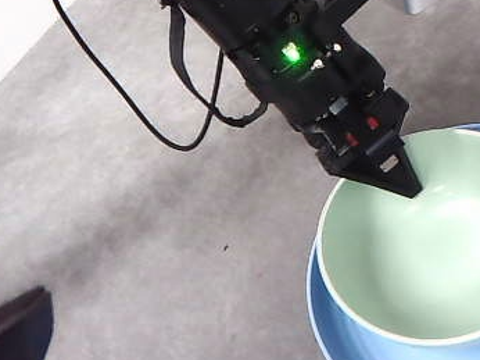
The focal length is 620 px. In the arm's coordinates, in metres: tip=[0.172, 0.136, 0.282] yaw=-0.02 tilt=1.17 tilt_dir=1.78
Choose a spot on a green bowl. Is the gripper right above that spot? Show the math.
Green bowl: at (437, 227)
Where the gripper would land: below the image
Error right in the image: about -0.009 m
Error up in the image: about 0.170 m
Image right, in the arm's axes = (cos(yaw), sin(yaw)) = (cos(-0.02), sin(-0.02)) = (1.000, -0.020)
Image up, in the arm's axes = (-sin(yaw), cos(yaw)) = (0.020, 1.000)
Move = error right * image right + error up * image up = -0.009 * (1.000, -0.020) + 0.170 * (0.020, 1.000) = (-0.006, 0.170) m
New position = tip + move = (0.172, 0.136) + (-0.006, 0.170) = (0.166, 0.306) m
Length of the move = sqrt((-0.006)^2 + 0.170^2) = 0.170 m
Lined up (within 0.02 m)? 0.170 >= 0.02, so no
